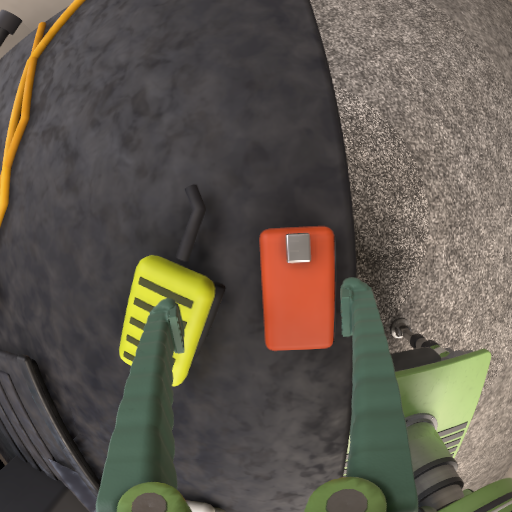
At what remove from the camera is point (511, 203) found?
0.888 meters

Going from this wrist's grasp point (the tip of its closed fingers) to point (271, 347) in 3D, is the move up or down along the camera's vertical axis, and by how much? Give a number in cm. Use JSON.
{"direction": "down", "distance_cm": 5.6}

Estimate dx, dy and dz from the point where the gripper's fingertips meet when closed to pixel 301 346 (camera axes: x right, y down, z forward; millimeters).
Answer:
(47, 54, 54)

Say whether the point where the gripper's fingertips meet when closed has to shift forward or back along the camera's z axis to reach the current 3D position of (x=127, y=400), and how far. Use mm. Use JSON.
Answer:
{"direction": "back", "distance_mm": 140}

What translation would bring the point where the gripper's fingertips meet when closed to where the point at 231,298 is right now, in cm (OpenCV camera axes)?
(-3.4, 0.4, 9.0)

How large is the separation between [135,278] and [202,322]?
94 mm

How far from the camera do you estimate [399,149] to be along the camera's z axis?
937 mm

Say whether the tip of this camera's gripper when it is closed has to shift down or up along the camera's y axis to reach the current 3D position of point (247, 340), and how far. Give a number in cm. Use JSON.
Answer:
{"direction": "down", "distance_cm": 5.9}

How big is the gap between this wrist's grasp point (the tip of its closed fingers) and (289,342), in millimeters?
80

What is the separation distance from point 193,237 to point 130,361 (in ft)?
0.607

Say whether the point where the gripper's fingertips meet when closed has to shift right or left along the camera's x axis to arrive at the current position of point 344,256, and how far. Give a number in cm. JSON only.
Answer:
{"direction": "right", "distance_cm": 10.0}

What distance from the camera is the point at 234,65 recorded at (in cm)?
27.8

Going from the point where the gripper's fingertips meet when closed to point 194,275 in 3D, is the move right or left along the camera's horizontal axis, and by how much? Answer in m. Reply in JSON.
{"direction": "left", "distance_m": 0.073}

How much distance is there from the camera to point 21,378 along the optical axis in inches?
14.65

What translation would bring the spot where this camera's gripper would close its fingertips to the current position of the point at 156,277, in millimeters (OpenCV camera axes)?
(-115, -25, 49)

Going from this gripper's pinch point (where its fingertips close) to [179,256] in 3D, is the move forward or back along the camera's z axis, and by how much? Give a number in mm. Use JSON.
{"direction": "forward", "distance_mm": 59}

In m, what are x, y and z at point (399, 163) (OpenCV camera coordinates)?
(0.604, -0.389, 0.946)

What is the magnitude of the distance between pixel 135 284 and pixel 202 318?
0.290ft

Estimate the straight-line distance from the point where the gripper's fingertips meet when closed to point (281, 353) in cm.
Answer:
12.5

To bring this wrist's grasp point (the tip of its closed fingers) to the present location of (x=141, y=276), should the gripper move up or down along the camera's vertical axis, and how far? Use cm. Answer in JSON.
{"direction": "up", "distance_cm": 2.5}
